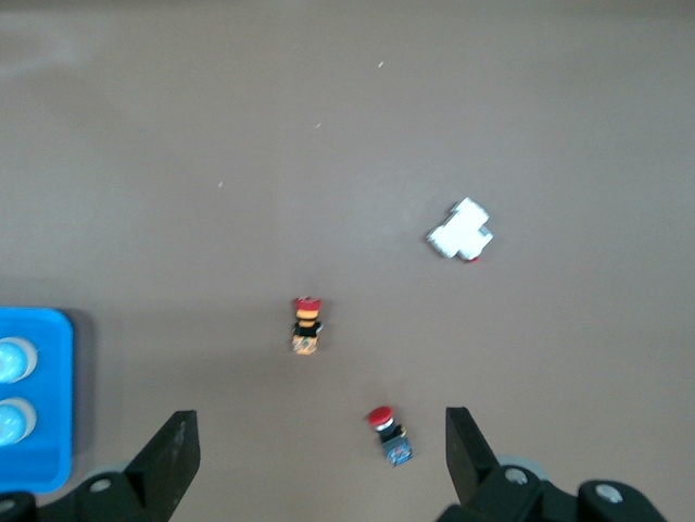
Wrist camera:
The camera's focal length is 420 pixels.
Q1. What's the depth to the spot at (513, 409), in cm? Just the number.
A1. 63.1

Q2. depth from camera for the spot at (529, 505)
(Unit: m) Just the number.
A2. 0.094

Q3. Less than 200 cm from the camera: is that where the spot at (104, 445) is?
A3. yep

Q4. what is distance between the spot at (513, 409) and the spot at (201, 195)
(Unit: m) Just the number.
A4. 0.564

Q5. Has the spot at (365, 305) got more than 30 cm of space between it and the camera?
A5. yep

